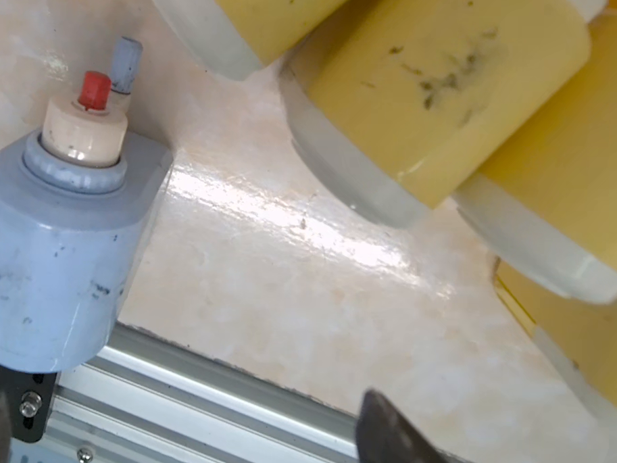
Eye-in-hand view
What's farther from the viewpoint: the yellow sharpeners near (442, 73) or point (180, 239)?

Point (180, 239)

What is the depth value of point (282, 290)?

About 234mm

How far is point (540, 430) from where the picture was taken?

About 277mm

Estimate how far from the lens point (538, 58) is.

About 114mm

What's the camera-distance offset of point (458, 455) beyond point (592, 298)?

About 137mm

